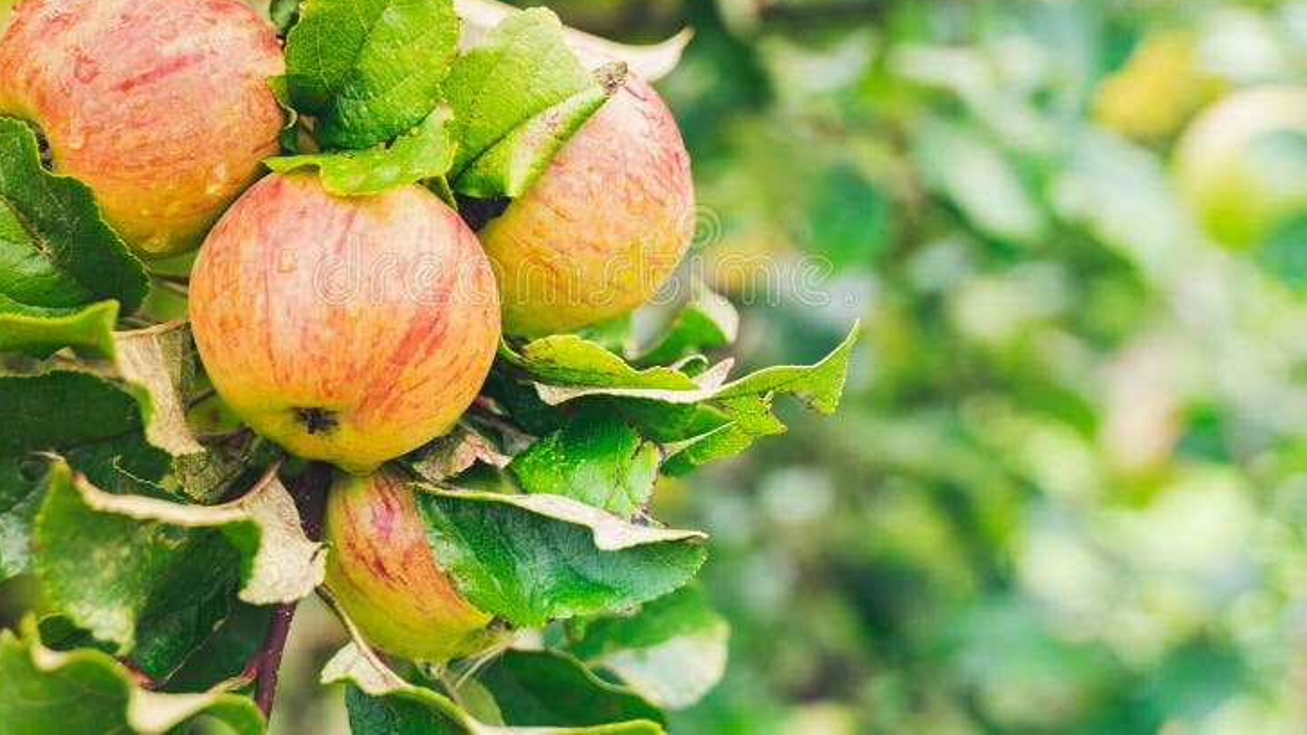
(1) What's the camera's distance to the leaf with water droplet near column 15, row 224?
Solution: From where the picture was taken, the leaf with water droplet near column 15, row 224 is about 44.0 centimeters away.
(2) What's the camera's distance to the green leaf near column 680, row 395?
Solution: From where the picture was taken, the green leaf near column 680, row 395 is about 44.4 centimeters away.
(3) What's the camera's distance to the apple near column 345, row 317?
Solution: From where the picture was taken, the apple near column 345, row 317 is about 42.4 centimeters away.
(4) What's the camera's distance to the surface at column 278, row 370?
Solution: From where the picture was taken, the surface at column 278, row 370 is about 42.4 centimeters away.
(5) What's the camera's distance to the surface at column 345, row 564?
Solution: From where the picture was taken, the surface at column 345, row 564 is about 46.3 centimeters away.
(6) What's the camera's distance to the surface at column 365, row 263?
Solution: From where the picture was taken, the surface at column 365, row 263 is about 42.6 centimeters away.
